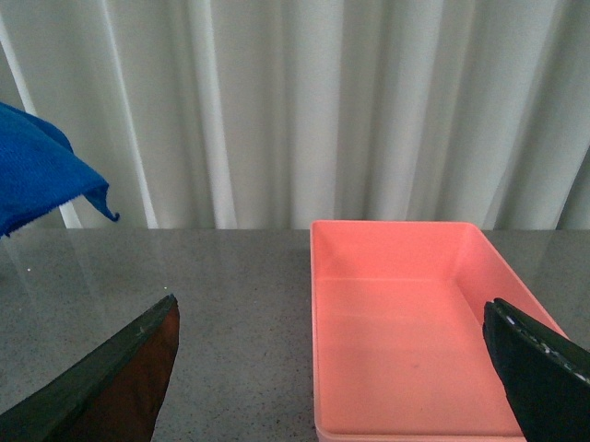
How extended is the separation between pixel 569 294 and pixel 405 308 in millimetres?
256

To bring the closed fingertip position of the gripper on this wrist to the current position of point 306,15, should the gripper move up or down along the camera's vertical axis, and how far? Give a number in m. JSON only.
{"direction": "up", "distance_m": 0.333}

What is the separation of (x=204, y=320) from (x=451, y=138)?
51.7 centimetres

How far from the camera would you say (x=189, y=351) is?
0.450 metres

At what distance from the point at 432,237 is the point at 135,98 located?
1.683ft

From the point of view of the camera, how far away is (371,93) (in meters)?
0.607

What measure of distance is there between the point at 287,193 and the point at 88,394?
2.151 ft

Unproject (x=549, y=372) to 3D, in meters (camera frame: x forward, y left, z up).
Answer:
(0.077, -0.054, -0.031)

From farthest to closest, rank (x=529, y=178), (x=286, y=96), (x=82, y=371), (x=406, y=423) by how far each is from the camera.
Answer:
1. (x=529, y=178)
2. (x=286, y=96)
3. (x=406, y=423)
4. (x=82, y=371)

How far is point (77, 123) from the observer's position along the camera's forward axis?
63.6 cm

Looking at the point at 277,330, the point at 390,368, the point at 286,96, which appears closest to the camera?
the point at 390,368

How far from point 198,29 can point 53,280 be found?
0.453 meters

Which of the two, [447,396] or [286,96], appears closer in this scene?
[447,396]

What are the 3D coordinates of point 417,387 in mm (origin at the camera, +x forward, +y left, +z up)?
(395, -132, -175)

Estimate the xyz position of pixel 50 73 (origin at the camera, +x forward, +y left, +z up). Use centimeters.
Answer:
(58.4, 39.4, 24.5)

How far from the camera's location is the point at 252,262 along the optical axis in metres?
0.617

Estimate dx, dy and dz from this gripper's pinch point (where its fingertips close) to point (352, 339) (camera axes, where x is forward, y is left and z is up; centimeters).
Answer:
(35.4, -6.3, -11.9)

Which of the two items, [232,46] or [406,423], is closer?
[406,423]

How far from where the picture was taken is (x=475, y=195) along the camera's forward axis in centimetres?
67.0

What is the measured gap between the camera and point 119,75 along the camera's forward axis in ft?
1.875

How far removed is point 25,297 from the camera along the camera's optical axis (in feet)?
1.769

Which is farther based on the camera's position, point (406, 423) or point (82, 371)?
point (406, 423)

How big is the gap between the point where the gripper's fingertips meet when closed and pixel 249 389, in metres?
0.345

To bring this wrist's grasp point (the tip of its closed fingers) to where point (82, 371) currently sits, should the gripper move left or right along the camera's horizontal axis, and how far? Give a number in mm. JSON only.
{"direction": "left", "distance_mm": 49}

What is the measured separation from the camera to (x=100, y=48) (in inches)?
22.91

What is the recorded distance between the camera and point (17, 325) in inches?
19.24

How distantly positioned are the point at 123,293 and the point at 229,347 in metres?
0.206
